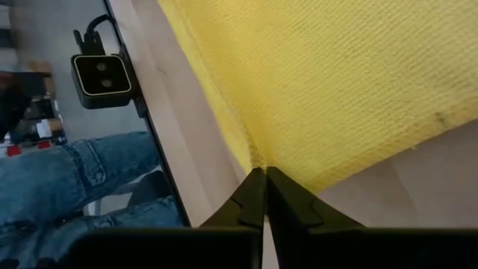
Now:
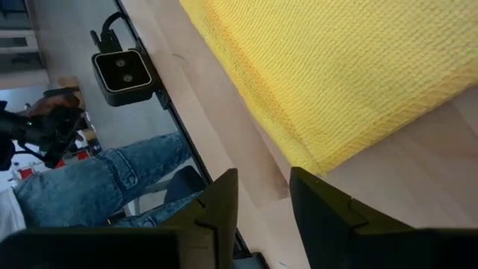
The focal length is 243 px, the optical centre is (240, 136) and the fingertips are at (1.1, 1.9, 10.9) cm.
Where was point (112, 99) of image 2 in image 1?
[87, 102]
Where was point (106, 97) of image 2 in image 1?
[81, 99]
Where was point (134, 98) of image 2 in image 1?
[110, 103]
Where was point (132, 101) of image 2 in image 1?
[108, 106]
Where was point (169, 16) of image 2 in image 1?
[157, 28]
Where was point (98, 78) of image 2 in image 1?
[75, 79]
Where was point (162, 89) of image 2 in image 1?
[140, 97]
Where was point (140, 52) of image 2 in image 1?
[122, 59]
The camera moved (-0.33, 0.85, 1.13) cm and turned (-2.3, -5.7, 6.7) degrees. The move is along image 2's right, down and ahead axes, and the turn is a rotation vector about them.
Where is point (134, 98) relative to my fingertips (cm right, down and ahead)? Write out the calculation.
In image 1: (110, 103)
Lens distortion: small
Corrected for the turn = (110, 103) rotated by (2.3, 5.7, -6.7) degrees = (136, 108)
Shift in y = 108 - 98 = 10 px
Pixels from centre = 108 - 136 = -28 px
Depth = (focal length * move down - pixels from centre * move ahead) / shift = (243 * 0.85 - (-28) * 1.13) / 10 = (206.55 - (-31.64)) / 10 = 238.19 / 10 = 23.8 cm
Right of the camera = (x - centre x) * depth / focal length = (134 - 240) * 23.8 / 243 = -10.4 cm
Down from the camera = (y - centre y) * depth / focal length = (98 - 136) * 23.8 / 243 = -3.7 cm
From the fingertips = (right, down, depth) - fingertips = (-10.4, -3.7, 23.8) - (1.1, 1.9, 10.9) = (-11.5, -5.6, 12.9) cm
Would closing now pinch that exact spot? no
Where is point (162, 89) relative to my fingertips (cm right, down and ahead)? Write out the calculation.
In image 1: (140, 97)
Lens distortion: small
Corrected for the turn = (140, 97) rotated by (2.3, 5.7, -6.7) degrees = (162, 99)
Shift in y = 99 - 89 = 10 px
Pixels from centre = 99 - 136 = -37 px
Depth = (focal length * move down - pixels from centre * move ahead) / shift = (243 * 0.85 - (-37) * 1.13) / 10 = (206.55 - (-41.81)) / 10 = 248.36 / 10 = 24.8 cm
Right of the camera = (x - centre x) * depth / focal length = (162 - 240) * 24.8 / 243 = -8.0 cm
Down from the camera = (y - centre y) * depth / focal length = (89 - 136) * 24.8 / 243 = -4.8 cm
From the fingertips = (right, down, depth) - fingertips = (-8.0, -4.8, 24.8) - (1.1, 1.9, 10.9) = (-9.1, -6.7, 13.9) cm
Would closing now pinch that exact spot? no
